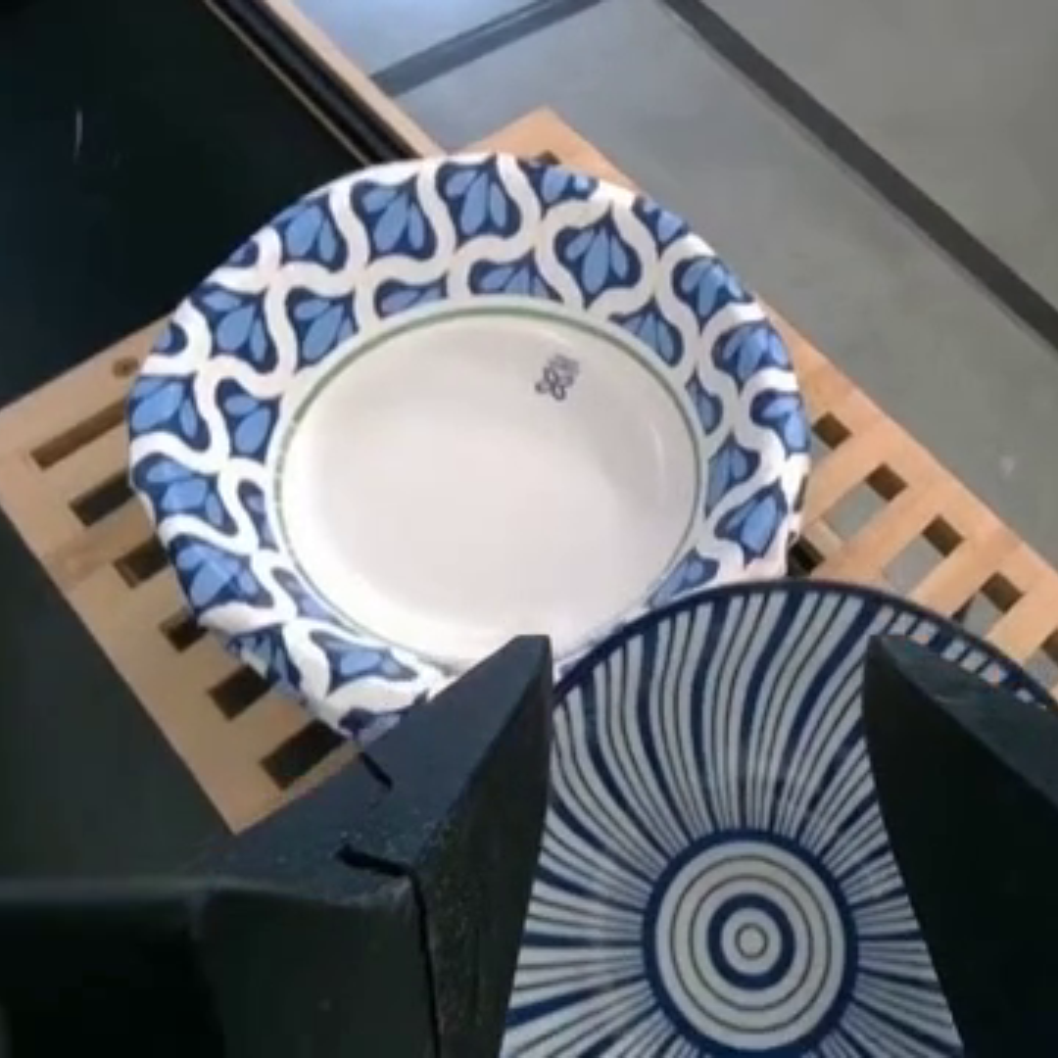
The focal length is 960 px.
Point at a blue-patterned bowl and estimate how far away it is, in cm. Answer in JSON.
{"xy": [474, 436], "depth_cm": 32.1}
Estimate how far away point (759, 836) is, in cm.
19.2
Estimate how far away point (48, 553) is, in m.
0.295
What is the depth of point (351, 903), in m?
0.052
